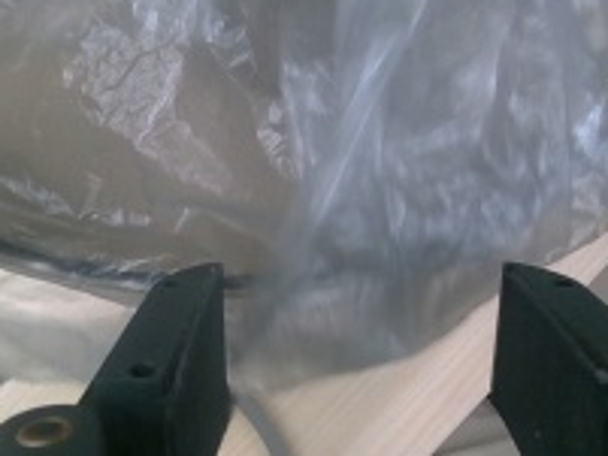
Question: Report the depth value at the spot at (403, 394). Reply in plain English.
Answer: Approximately 36.5 cm.

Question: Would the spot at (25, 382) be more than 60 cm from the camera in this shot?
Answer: No

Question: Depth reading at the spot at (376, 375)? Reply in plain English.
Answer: 36.5 cm.

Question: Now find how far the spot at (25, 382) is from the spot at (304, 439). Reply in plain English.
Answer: About 15.3 cm.

